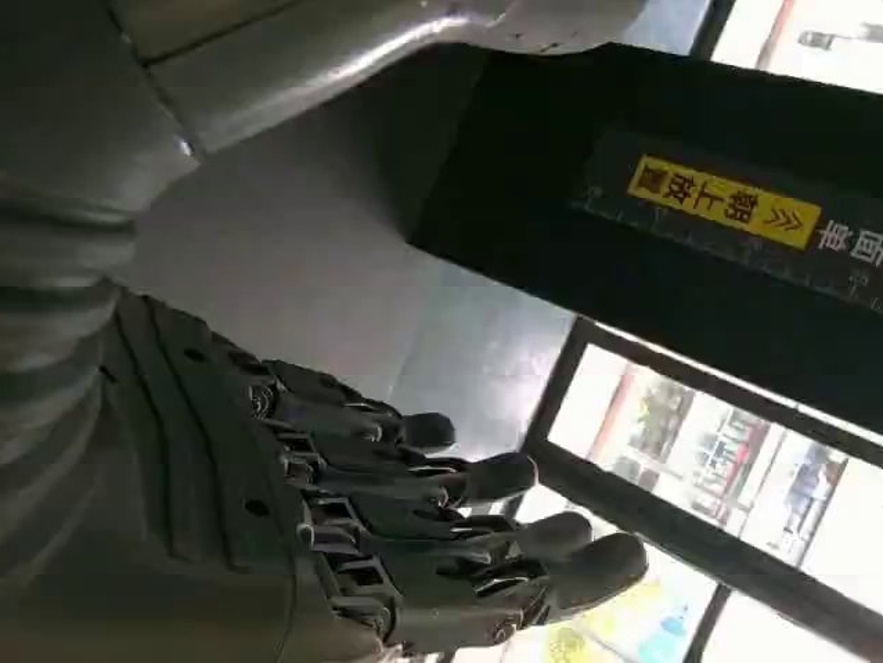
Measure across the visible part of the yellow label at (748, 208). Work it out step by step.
True size ≈ 9.4 cm
Opposite edges: (635, 173), (812, 228)
Apparent size = √((812 - 635)² + (228 - 173)²) = 185 px
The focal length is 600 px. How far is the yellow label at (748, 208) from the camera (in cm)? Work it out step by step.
Distance = focal length · true size / apparent size = 600 · 9.4 / 185 = 30.5 cm
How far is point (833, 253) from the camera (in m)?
0.281
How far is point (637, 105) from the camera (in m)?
0.335
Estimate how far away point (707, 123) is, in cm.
31.6
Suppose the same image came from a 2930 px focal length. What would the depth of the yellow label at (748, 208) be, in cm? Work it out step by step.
Distance = focal length · true size / apparent size = 2930 · 9.4 / 185 = 148.9 cm
